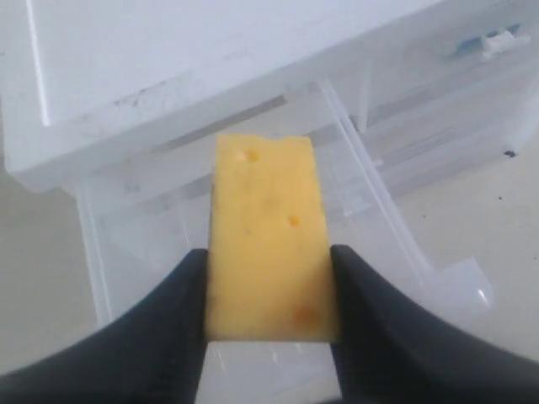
Prompt: How far into the scene is the yellow sponge at (268, 235), counting from the camera? (Unit: mm) A rough figure will do. Tell me briefly.
Response: From the viewpoint of this photo, the yellow sponge at (268, 235) is 115 mm away.

Prompt: Teleop here, how wide is the yellow sponge at (268, 235) so I can set the jaws? (Unit: mm) A rough figure will do. Tell me briefly.
Response: A grasp on the yellow sponge at (268, 235) requires a jaw opening of about 33 mm.

